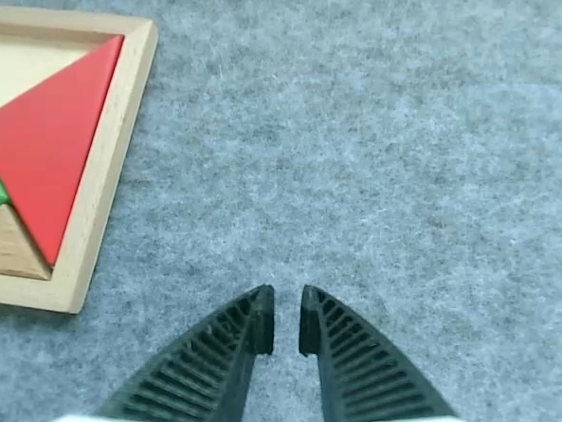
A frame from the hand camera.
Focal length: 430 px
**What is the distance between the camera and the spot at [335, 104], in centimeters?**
17.4 centimeters

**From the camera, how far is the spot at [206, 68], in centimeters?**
18.4 centimeters

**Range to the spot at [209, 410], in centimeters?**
8.1 centimeters

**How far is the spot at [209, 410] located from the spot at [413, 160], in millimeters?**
119 millimeters

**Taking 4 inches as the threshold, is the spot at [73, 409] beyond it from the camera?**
yes

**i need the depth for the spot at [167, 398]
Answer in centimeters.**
8.3 centimeters

